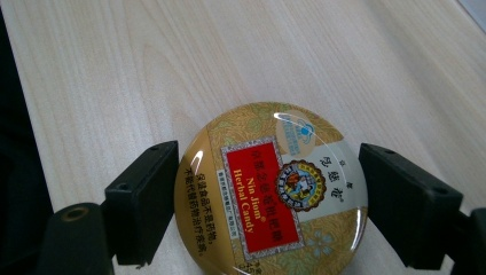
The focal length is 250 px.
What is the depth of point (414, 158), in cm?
11.4
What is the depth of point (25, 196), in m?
0.17
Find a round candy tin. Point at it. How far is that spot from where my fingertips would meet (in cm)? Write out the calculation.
Where the fingertips would meet: at (262, 151), depth ≈ 11.2 cm
Round candy tin: at (272, 201), depth ≈ 7.4 cm
Ahead = object depth − fingertip depth = 7.4 − 11.2 = -3.8 cm
Right of the fingertips ≈ 0.0 cm
Down from the fingertips ≈ 1.2 cm
Distance = √(ahead² + right² + down²) = √((-3.8)² + 0.0² + 1.2²) = 4.0 cm
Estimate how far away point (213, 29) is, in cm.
13.4
